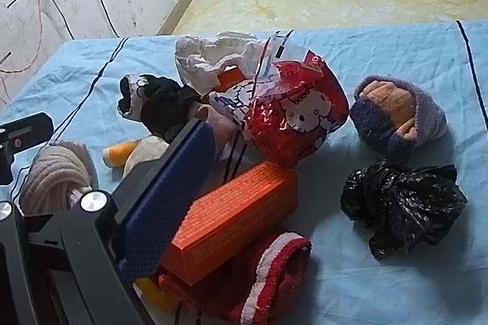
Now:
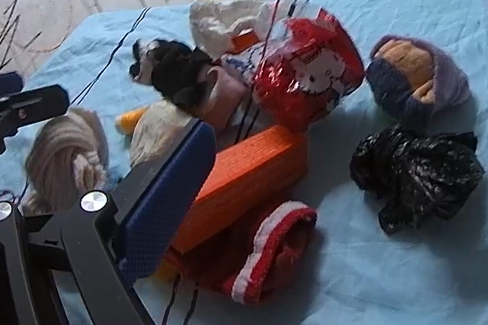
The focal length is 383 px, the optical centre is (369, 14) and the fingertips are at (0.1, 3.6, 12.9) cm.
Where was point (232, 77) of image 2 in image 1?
[222, 115]
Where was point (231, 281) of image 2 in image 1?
[239, 309]
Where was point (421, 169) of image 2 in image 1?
[410, 201]
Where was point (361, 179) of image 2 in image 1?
[351, 210]
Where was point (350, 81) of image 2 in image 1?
[336, 119]
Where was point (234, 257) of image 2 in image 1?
[236, 288]
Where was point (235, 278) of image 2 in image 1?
[243, 306]
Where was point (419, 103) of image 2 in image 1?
[402, 140]
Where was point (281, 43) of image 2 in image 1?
[270, 84]
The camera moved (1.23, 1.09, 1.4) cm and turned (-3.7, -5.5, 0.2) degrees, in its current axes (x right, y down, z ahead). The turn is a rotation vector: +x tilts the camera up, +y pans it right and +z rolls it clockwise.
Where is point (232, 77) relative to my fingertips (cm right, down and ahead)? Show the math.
Same point in image 1: (222, 115)
Lens distortion: too large to triangulate
Estimated depth ≈ 22.1 cm
Right of the camera ≈ -8.4 cm
Down from the camera ≈ 3.9 cm
Offset = (right, down, depth) - fingertips = (-8.4, 3.9, 22.1) - (0.1, 3.6, 12.9) = (-8.5, 0.3, 9.2) cm
Would the fingertips close on that exact spot? no
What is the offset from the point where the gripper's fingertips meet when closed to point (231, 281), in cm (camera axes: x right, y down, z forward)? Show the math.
Same point in image 1: (239, 309)
Lens distortion: too large to triangulate
Estimated depth ≈ 11.9 cm
Right of the camera ≈ -5.6 cm
Down from the camera ≈ 10.8 cm
Offset = (right, down, depth) - fingertips = (-5.6, 10.8, 11.9) - (0.1, 3.6, 12.9) = (-5.7, 7.2, -1.0) cm
Would the fingertips close on that exact spot? no
